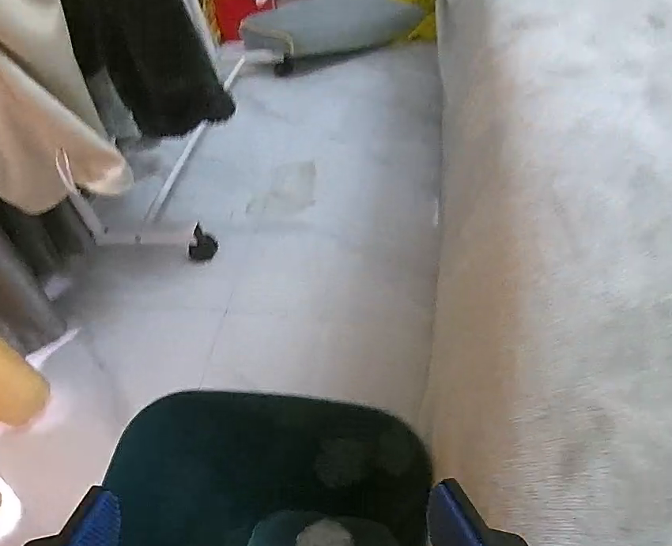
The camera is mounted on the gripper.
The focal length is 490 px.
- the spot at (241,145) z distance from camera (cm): 101
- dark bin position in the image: (266,425)
